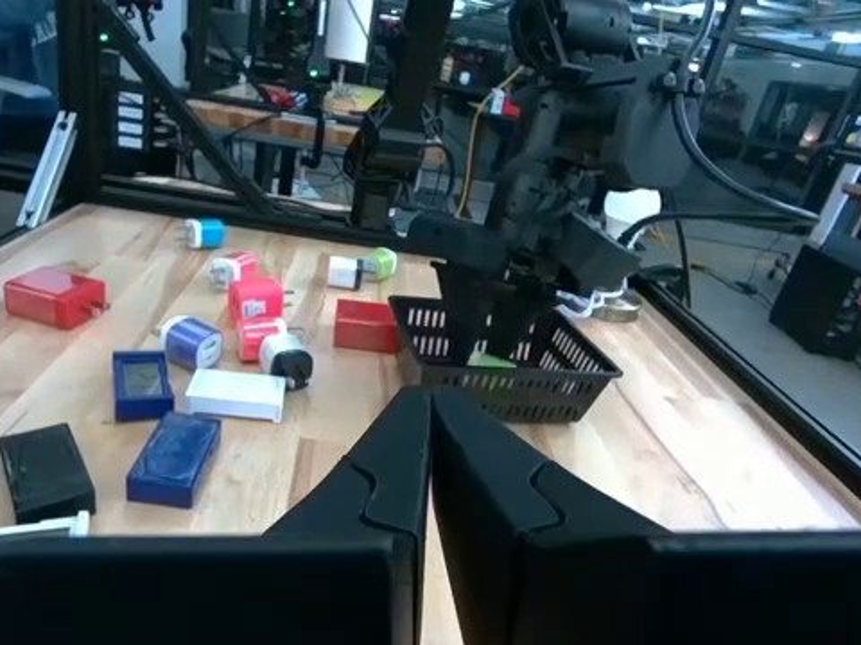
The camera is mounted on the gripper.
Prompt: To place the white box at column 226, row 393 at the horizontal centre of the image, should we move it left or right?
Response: right

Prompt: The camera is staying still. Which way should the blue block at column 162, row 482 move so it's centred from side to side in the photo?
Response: right

